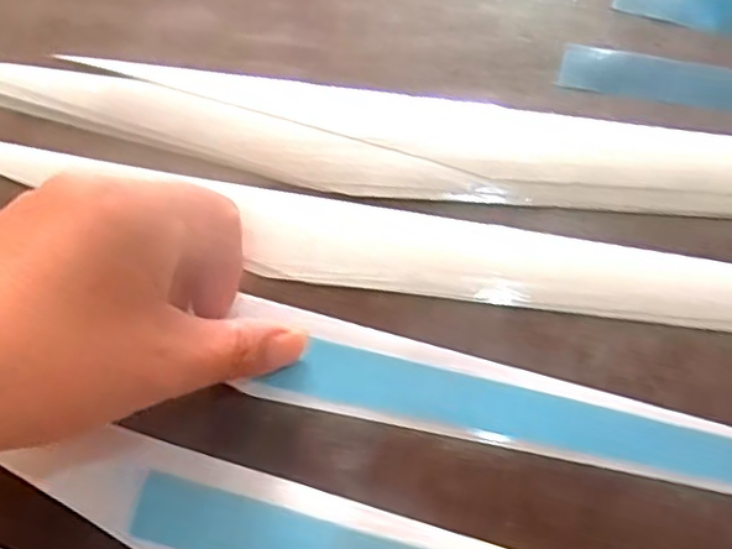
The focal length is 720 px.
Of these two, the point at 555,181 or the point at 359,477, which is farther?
the point at 555,181

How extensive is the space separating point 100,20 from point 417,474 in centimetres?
24.4

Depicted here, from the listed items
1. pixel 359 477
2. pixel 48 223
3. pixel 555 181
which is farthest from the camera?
pixel 555 181

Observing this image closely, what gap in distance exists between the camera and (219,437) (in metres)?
0.252

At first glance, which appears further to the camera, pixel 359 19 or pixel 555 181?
pixel 359 19

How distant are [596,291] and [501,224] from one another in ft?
0.145

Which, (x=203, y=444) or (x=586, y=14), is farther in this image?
(x=586, y=14)

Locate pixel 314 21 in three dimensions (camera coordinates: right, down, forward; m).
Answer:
(-0.022, -0.112, 0.318)

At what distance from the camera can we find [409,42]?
1.024 feet

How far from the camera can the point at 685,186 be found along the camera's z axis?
267 millimetres

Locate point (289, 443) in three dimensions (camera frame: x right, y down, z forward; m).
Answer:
(-0.026, 0.058, 0.250)

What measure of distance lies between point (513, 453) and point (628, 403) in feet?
0.142

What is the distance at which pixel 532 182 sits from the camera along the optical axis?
27.4 centimetres

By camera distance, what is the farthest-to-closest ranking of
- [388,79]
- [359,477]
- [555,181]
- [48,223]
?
[388,79], [555,181], [359,477], [48,223]

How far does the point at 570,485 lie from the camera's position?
0.797 ft

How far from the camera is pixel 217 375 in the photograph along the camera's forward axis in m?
0.238

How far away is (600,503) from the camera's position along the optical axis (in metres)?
0.240

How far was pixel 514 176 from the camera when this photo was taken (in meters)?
0.274

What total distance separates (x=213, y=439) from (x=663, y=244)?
180 mm

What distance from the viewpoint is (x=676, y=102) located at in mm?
292

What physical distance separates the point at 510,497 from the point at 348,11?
21.6 cm

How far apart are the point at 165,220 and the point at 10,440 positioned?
7.5cm

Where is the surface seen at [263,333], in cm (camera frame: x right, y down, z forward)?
(-3.5, 2.0, 25.1)
